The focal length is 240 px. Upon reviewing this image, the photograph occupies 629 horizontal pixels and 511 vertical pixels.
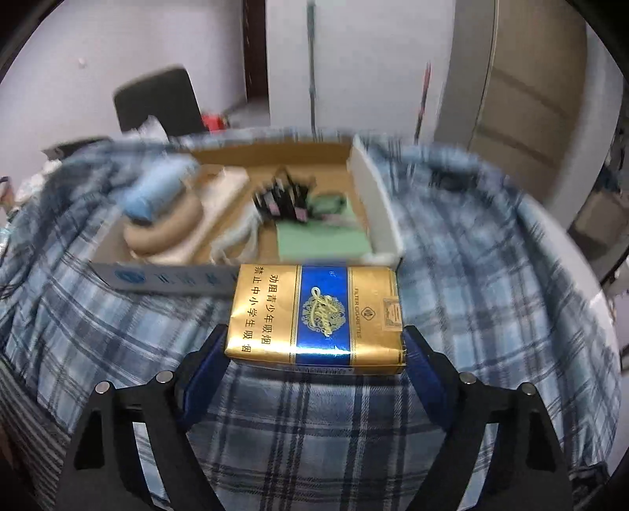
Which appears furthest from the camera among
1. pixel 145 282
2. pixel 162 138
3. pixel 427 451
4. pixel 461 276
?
pixel 162 138

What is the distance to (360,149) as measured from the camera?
0.236 metres

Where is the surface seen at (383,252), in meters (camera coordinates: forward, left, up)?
(0.166, -0.049, 0.007)

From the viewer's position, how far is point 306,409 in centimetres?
12.0

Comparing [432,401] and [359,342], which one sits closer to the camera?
[432,401]

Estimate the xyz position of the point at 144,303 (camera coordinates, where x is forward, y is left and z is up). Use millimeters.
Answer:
(158, 136, -33)

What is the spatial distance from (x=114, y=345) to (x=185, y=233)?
112 millimetres

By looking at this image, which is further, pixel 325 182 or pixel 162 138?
pixel 162 138

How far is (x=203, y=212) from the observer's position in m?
0.201

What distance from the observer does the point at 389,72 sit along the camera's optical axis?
90.3cm

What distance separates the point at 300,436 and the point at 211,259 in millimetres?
140

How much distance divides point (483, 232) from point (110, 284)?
1.176 feet

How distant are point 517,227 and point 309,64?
1.263m

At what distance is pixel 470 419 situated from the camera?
49mm

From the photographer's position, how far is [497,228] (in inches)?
7.45

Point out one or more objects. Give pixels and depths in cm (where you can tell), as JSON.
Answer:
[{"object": "gold-and-blue cigarette pack", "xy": [315, 315], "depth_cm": 11.3}, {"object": "beige ring-shaped cushion", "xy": [165, 232]}, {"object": "light blue soft roll", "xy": [156, 190], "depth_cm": 16.5}]

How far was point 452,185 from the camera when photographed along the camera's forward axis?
0.264 m

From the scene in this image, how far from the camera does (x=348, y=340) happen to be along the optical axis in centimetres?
10.5
